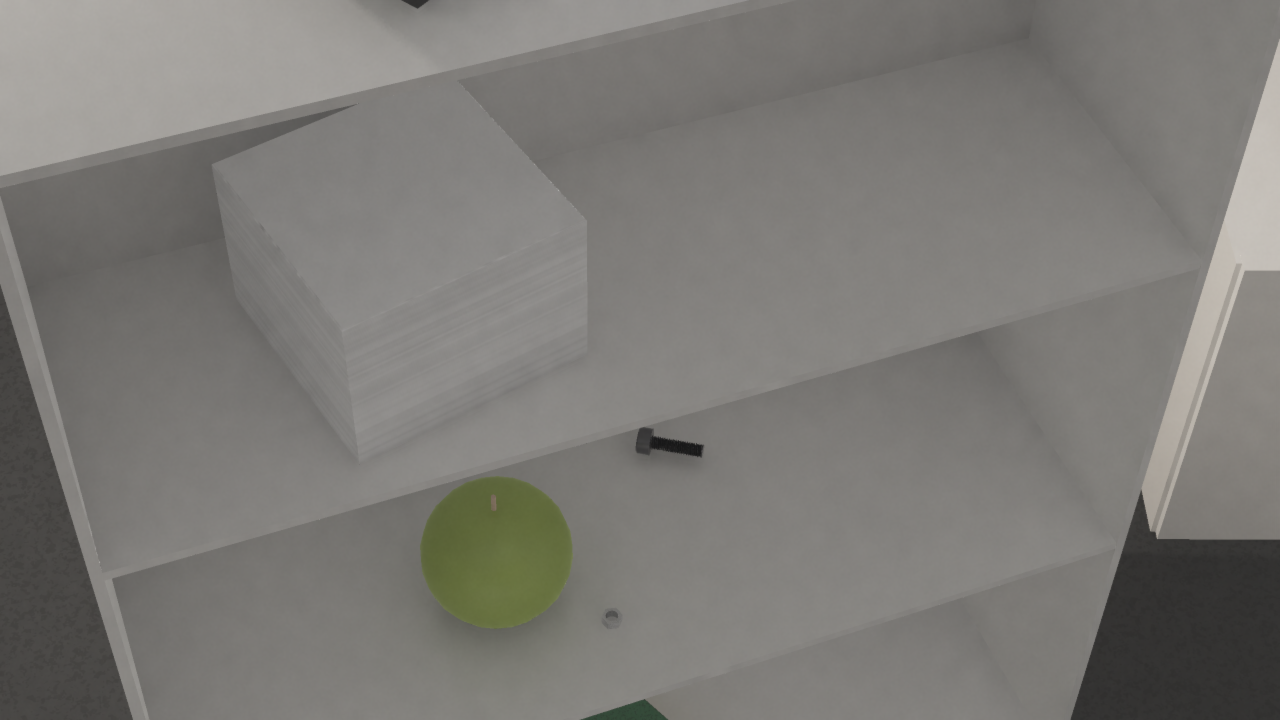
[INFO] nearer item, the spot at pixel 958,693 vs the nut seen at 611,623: The nut seen at 611,623
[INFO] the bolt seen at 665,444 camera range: 117.6 cm
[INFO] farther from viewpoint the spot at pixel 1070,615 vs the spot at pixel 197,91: The spot at pixel 1070,615
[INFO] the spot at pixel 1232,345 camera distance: 128.4 cm
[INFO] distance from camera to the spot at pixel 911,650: 136.1 cm
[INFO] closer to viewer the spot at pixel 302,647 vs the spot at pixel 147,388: The spot at pixel 147,388
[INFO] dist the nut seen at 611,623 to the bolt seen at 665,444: 12.0 cm
